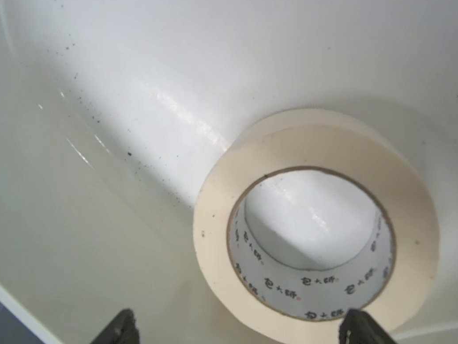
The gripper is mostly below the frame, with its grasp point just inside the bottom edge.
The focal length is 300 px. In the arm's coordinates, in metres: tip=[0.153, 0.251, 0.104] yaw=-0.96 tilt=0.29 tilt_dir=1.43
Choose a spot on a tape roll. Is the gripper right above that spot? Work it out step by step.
Tape roll: pixel (213, 238)
Going straight down, the gripper lands at: (277, 210)
Gap right in the picture ≈ -0.028 m
Gap up in the picture ≈ -0.002 m
Picture right, in the arm's axes = (cos(yaw), sin(yaw)) = (cos(-0.96), sin(-0.96)) = (0.574, -0.819)
Picture up, in the arm's axes = (-sin(yaw), cos(yaw)) = (0.819, 0.574)
Move = gap right · picture right + gap up · picture up = -0.028 · (0.574, -0.819) + (-0.002) · (0.819, 0.574) = (-0.018, 0.022) m
Goal = tip + move = (0.153, 0.251) + (-0.018, 0.022) = (0.135, 0.273) m
Length of the move = √((-0.018)² + 0.022²) = 0.028 m
Lined up (within 0.02 m)? 0.028 ≥ 0.02, so no
